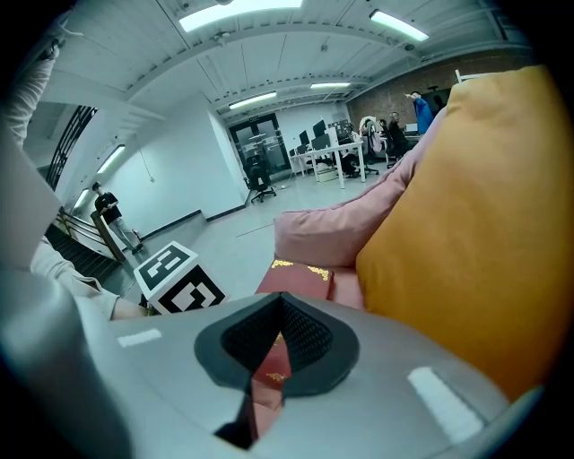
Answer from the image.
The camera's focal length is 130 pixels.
depth separation the spot at pixel (220, 290) to the spot at pixel (317, 220): 0.23 meters.
the book at (296, 277) to the spot at pixel (220, 290) dist: 0.23 meters.
the spot at pixel (410, 254) → the spot at pixel (304, 133) length: 3.86 meters.
measured depth of the book at (296, 277): 0.33 meters.
lens-to-spot at pixel (304, 133) distance: 3.09 meters.
the spot at pixel (410, 254)-the spot at pixel (182, 238) closer to camera: The spot at pixel (410, 254).
